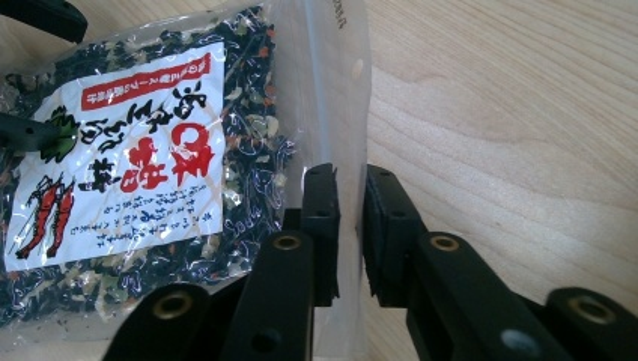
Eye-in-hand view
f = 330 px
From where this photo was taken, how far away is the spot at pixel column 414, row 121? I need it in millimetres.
155 millimetres
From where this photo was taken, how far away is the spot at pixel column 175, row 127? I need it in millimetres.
155 millimetres
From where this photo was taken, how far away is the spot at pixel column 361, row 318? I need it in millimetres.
125 millimetres
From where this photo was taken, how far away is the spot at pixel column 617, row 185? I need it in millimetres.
132 millimetres
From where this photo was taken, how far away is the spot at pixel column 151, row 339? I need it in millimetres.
50 millimetres
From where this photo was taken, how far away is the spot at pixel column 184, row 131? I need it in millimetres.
153 millimetres
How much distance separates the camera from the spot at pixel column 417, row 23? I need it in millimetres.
169 millimetres
